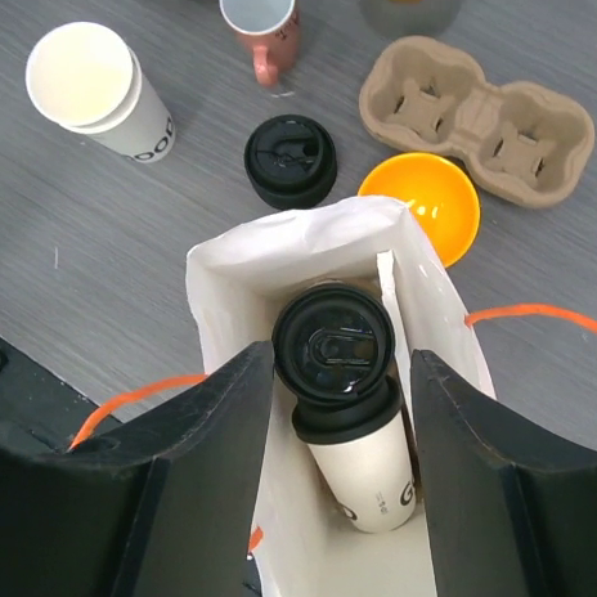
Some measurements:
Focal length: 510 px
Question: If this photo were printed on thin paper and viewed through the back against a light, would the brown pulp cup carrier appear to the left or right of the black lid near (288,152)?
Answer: left

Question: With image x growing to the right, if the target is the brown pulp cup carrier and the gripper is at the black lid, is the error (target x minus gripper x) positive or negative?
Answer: positive

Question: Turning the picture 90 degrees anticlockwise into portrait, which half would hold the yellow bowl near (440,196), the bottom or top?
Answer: top

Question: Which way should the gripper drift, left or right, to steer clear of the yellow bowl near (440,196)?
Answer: left

